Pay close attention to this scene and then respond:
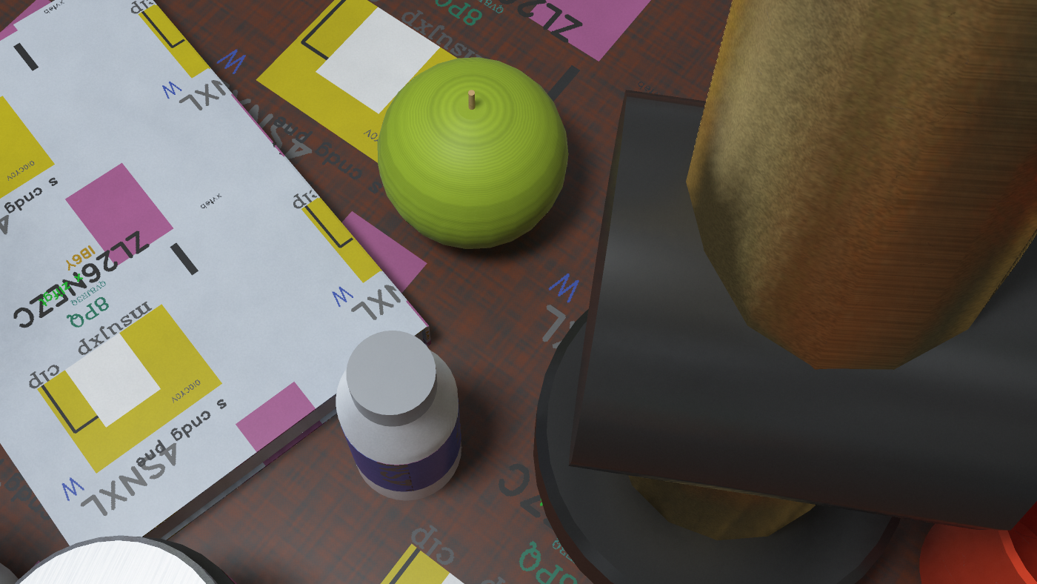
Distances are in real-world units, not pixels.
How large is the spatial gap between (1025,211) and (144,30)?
1.345ft

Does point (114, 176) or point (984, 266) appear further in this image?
point (114, 176)

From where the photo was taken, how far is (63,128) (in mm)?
516

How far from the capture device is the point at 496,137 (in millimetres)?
463

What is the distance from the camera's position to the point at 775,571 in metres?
0.435

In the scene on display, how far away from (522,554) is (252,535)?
10.6cm

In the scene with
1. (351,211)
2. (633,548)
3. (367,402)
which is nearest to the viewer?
(367,402)

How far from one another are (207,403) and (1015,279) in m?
0.304

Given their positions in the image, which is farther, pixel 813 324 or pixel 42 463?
pixel 42 463

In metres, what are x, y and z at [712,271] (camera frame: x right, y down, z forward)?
(0.047, -0.005, 0.293)

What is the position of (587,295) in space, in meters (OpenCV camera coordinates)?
(0.029, 0.001, 0.515)

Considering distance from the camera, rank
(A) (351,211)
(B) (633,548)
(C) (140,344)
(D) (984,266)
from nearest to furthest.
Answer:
(D) (984,266) → (B) (633,548) → (C) (140,344) → (A) (351,211)

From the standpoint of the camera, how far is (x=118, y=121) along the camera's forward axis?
51.8cm

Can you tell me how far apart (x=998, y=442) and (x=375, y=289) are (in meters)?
0.265

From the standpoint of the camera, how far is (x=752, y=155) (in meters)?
0.257

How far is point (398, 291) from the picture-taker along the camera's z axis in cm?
49.1

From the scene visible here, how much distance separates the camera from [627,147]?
304mm

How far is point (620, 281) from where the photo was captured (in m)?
0.294

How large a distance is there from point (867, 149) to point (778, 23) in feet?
0.098

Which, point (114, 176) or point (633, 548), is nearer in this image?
point (633, 548)

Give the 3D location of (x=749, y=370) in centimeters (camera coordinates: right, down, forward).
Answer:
(5.7, 1.9, 29.5)

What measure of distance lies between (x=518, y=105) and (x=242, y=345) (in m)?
0.145

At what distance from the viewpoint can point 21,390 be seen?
470 mm
